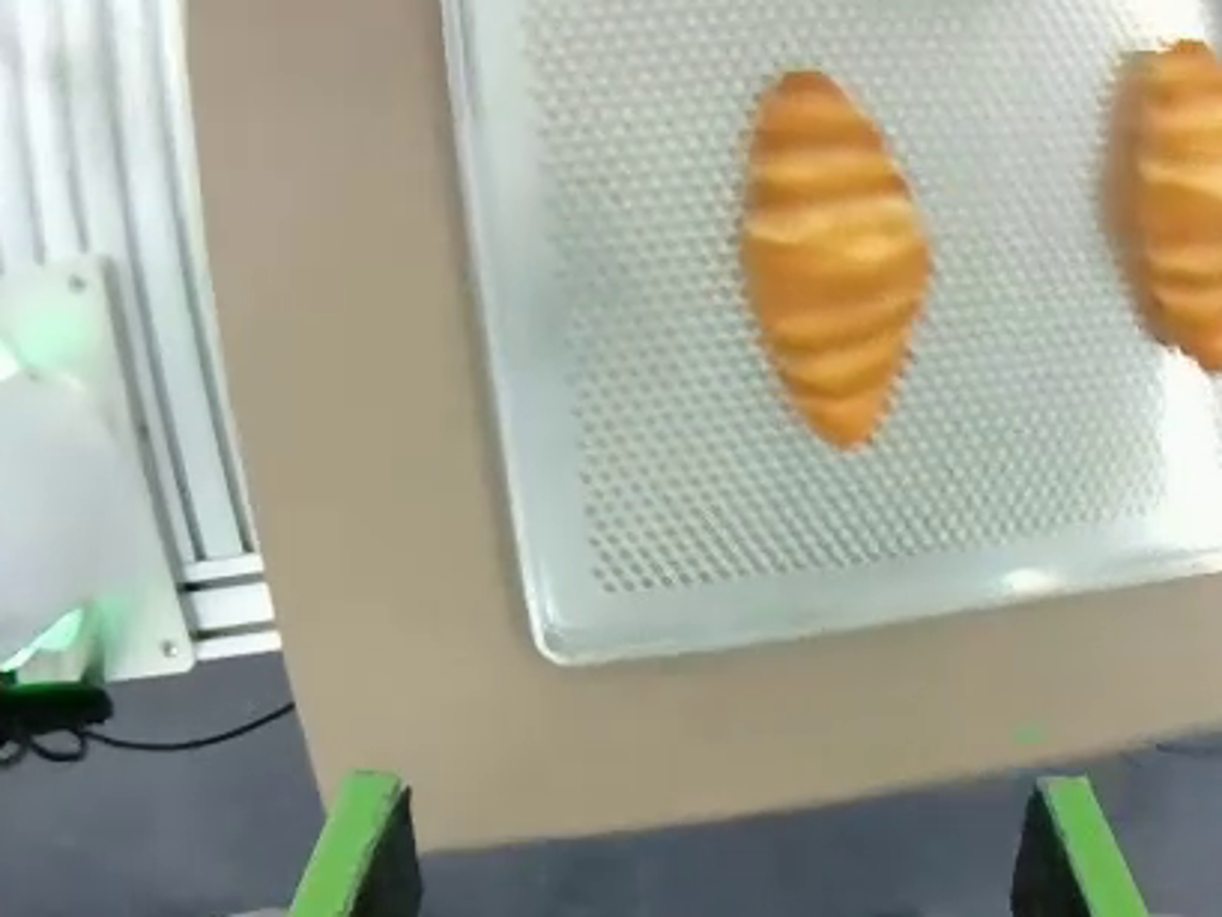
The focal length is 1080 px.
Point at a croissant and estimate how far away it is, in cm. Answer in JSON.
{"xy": [835, 249], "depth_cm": 38.6}
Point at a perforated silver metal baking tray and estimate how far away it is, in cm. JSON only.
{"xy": [1056, 455], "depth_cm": 47.1}
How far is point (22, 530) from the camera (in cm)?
43.5
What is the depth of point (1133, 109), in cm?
43.4
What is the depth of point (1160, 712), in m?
0.522
